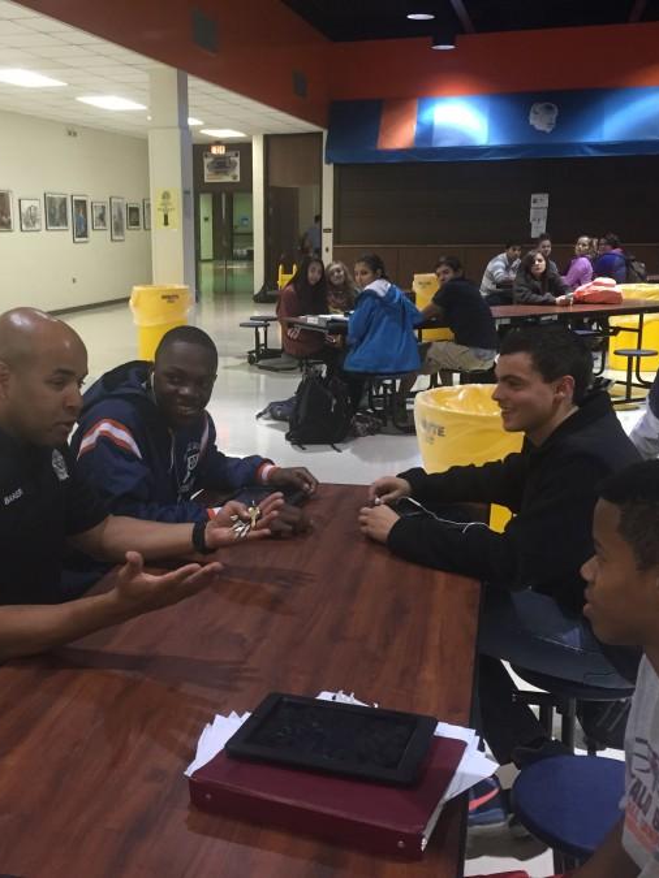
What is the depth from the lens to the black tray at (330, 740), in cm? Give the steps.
Edges: (242, 724), (429, 756)
Actual size across the view ≈ 26.2 cm
Apparent size = √((429 − 242)² + (756 − 724)²) = 190 px
Focal length ≈ 920 px
Distance from the camera = focal length × actual size / apparent size = 920 × 26.2 / 190 = 126.9 cm
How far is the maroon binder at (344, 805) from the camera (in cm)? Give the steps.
Edges: (188, 793), (452, 779)
Actual size across the view ≈ 33.0 cm
Apparent size = √((452 − 188)² + (793 − 779)²) = 264 px
Distance from the camera = focal length × actual size / apparent size = 920 × 33.0 / 264 = 115.0 cm
